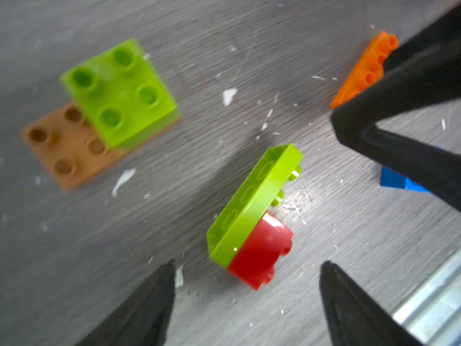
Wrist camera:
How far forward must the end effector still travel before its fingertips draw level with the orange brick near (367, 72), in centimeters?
The orange brick near (367, 72): 8.2 centimeters.
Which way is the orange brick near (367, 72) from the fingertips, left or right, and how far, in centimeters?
My estimate is 8.4 centimeters right.
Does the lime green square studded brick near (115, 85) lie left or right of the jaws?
It's left for the lime green square studded brick near (115, 85).
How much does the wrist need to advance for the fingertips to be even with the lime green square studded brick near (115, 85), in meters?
Around 0.020 meters forward.
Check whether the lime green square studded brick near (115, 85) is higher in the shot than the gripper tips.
Yes.
